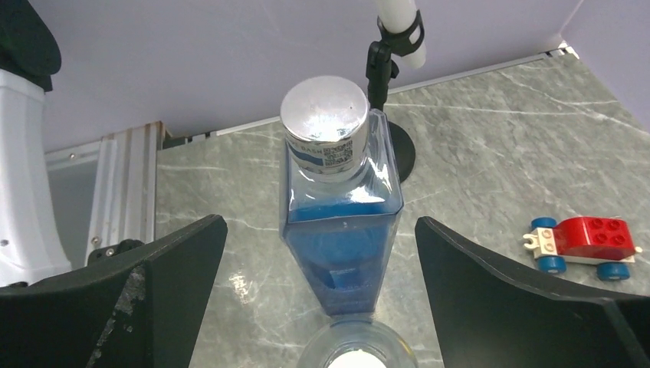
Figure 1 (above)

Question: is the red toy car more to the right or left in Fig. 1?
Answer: right

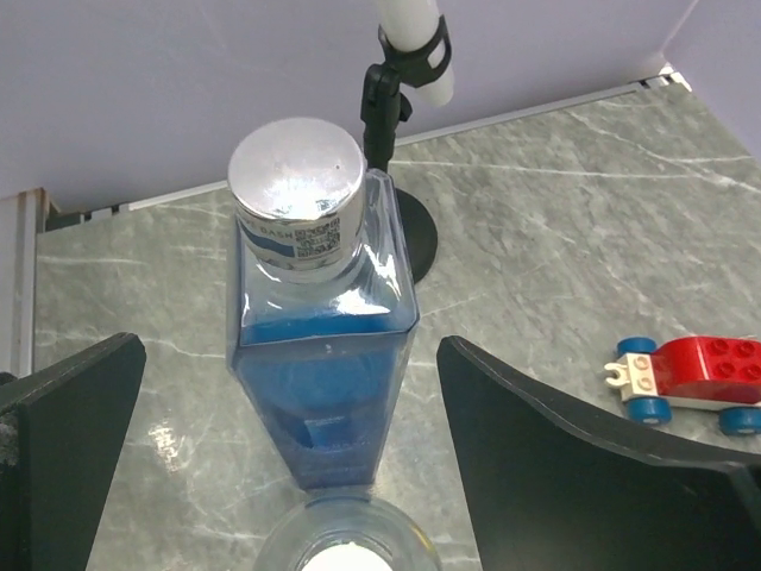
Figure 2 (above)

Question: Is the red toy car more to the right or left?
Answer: right

